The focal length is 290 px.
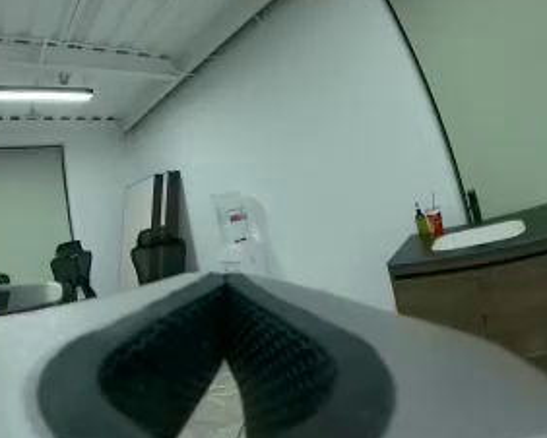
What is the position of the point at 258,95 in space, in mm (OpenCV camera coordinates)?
(-105, -1011, 2282)

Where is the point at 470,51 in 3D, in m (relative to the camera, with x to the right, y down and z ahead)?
(1.198, -0.886, 1.393)

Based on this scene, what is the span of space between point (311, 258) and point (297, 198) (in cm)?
47.2

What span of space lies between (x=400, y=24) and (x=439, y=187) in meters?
1.060

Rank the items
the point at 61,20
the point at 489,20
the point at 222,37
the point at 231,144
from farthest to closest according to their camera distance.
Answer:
1. the point at 231,144
2. the point at 222,37
3. the point at 61,20
4. the point at 489,20

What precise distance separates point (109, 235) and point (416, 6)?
4.296m

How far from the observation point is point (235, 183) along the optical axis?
269.7 cm

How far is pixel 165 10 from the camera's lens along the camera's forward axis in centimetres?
183.8

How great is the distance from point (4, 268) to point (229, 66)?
3.671m

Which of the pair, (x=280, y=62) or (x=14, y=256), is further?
(x=14, y=256)

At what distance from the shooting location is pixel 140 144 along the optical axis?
381.9 centimetres

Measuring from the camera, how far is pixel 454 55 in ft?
4.778

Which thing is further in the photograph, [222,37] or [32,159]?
[32,159]

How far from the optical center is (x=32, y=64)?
1658 millimetres

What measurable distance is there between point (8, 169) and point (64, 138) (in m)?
0.889

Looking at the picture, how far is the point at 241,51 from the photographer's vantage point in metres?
2.279

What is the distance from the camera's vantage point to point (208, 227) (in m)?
3.113

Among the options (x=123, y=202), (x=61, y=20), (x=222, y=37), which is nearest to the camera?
(x=61, y=20)

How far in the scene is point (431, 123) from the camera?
1546 mm

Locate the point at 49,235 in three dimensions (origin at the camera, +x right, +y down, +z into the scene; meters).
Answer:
(-2.900, 0.383, 3.296)

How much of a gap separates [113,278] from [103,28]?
326.2cm

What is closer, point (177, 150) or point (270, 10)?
point (270, 10)

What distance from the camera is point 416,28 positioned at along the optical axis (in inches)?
60.23
